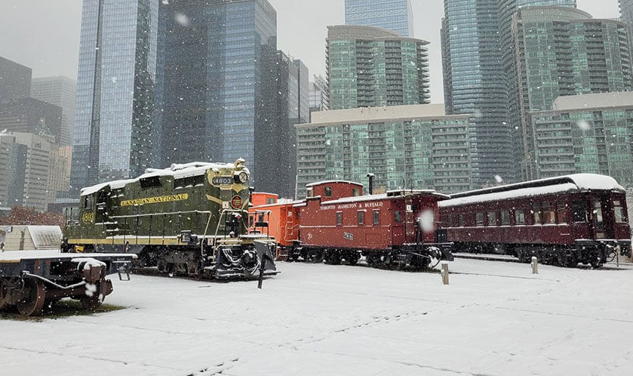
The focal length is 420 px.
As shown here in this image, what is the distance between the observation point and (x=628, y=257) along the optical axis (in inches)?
839

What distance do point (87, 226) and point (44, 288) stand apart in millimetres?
12043

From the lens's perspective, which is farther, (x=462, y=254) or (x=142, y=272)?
(x=462, y=254)

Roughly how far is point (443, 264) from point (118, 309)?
10.3 meters

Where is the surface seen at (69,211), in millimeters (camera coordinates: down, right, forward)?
(1140, -12229, 20781)

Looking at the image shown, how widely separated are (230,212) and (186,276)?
11.3 feet

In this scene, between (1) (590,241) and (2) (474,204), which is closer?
(1) (590,241)

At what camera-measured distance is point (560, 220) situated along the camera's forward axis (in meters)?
21.2

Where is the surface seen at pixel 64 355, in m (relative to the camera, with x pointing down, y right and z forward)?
(2.30, -3.45, 5.77)

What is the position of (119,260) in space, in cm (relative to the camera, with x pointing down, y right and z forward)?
(163, -441, 943)

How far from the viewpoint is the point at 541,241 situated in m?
22.3

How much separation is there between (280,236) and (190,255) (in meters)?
11.7

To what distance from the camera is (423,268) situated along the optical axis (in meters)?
20.9

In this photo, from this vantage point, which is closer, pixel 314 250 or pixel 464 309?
pixel 464 309

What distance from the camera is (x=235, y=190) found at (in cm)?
1589

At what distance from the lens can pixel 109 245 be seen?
60.8ft

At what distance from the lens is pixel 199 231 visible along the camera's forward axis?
50.8ft

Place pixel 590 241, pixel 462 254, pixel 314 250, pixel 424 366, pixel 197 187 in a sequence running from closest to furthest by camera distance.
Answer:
pixel 424 366 → pixel 197 187 → pixel 590 241 → pixel 314 250 → pixel 462 254

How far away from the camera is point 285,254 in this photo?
2696cm

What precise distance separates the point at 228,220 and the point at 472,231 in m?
18.2

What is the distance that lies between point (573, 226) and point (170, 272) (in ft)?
61.1

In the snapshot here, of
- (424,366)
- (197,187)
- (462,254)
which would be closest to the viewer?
(424,366)

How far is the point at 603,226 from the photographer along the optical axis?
20531 mm
